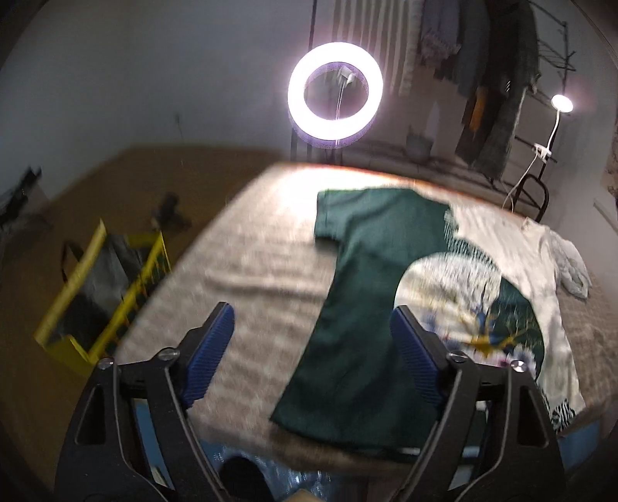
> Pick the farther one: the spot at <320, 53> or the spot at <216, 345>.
spot at <320, 53>
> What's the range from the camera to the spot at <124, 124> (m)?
1.692
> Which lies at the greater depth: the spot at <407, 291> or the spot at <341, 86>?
spot at <341, 86>
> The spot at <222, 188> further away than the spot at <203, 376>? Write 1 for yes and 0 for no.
1
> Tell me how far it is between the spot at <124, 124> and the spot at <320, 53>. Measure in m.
2.512
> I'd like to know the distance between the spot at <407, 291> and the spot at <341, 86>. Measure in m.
0.490
